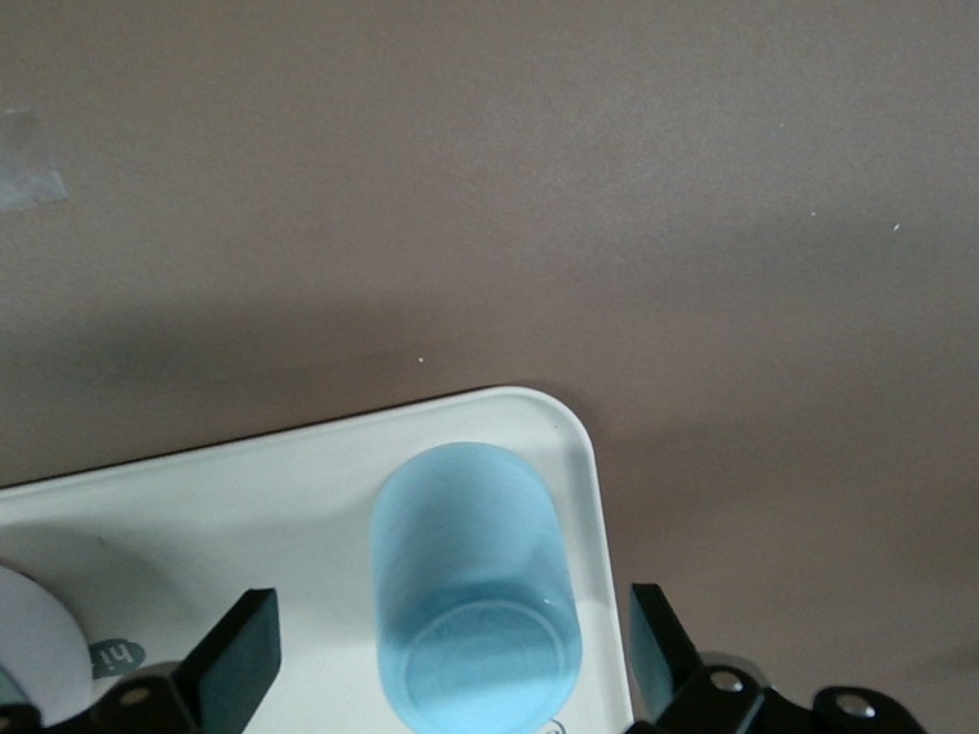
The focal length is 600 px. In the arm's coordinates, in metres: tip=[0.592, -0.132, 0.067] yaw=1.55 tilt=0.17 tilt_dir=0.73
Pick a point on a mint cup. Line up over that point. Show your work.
Mint cup: pixel (474, 600)
Going straight down, the gripper lands at: (457, 597)
Gap right in the picture ≈ 0.004 m
Gap up in the picture ≈ 0.008 m
Picture right, in the arm's axes = (cos(yaw), sin(yaw)) = (cos(1.55), sin(1.55)) = (0.021, 1.000)
Picture up, in the arm's axes = (-sin(yaw), cos(yaw)) = (-1.000, 0.021)
Move = gap right × picture right + gap up × picture up = 0.004 × (0.021, 1.000) + 0.008 × (-1.000, 0.021) = (-0.008, 0.004) m
Target = tip + move = (0.592, -0.132) + (-0.008, 0.004) = (0.584, -0.128) m
Length of the move = √((-0.008)² + 0.004²) = 0.009 m
Already lined up (within 0.02 m)? 0.009 < 0.02, so yes
